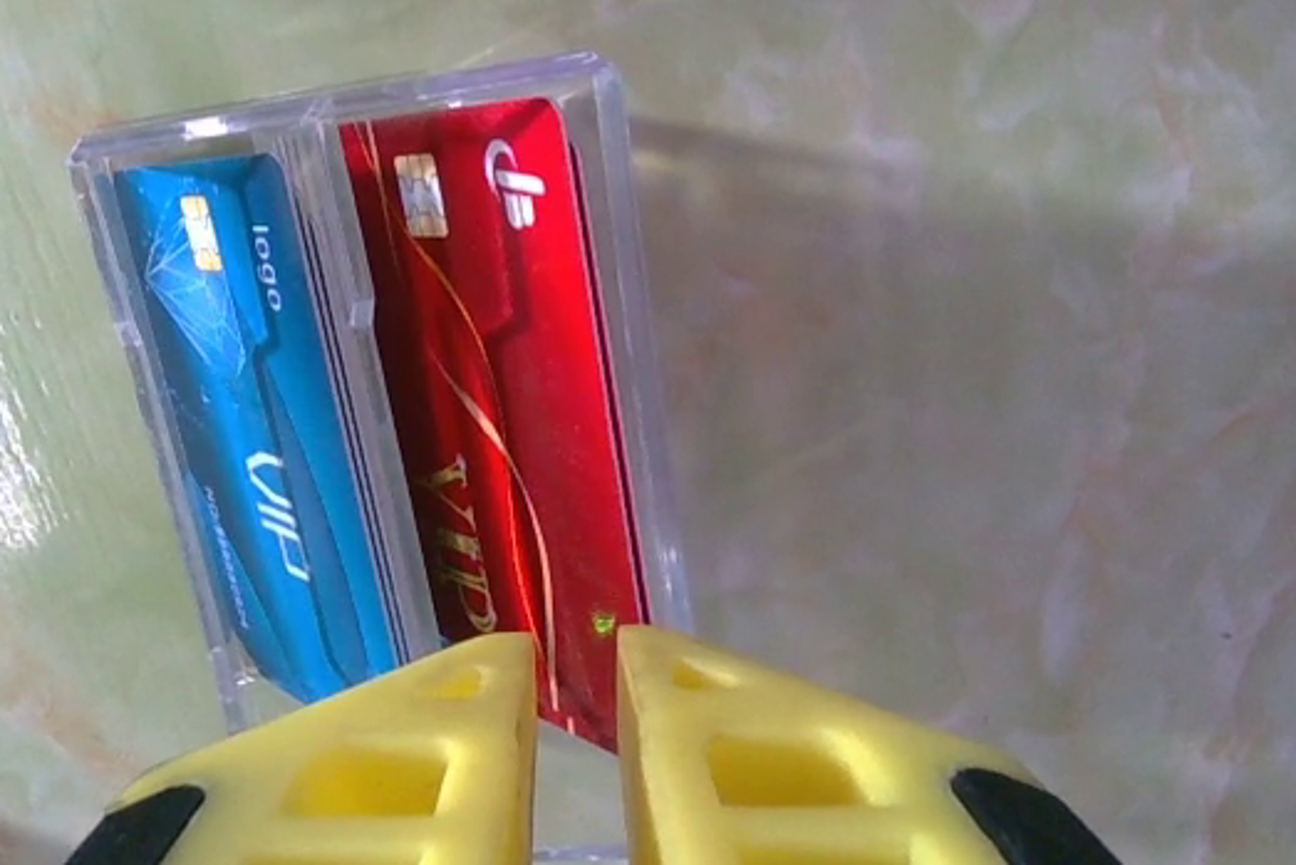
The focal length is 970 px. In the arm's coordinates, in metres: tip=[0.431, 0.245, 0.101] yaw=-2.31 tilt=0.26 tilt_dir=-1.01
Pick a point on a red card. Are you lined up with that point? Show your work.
Red card: pixel (491, 420)
Where the gripper would land: (558, 538)
Offset right in the image ≈ -0.008 m
Offset up in the image ≈ 0.015 m
Image right, in the arm's axes = (cos(yaw), sin(yaw)) = (cos(-2.31), sin(-2.31)) = (-0.674, -0.739)
Image up, in the arm's axes = (-sin(yaw), cos(yaw)) = (0.739, -0.674)
Move = offset right * image right + offset up * image up = -0.008 * (-0.674, -0.739) + 0.015 * (0.739, -0.674) = (0.016, -0.004) m
Goal = tip + move = (0.431, 0.245) + (0.016, -0.004) = (0.447, 0.241) m
Length of the move = sqrt(0.016^2 + (-0.004)^2) = 0.016 m
Lined up (within 0.02 m)? 0.016 < 0.02, so yes
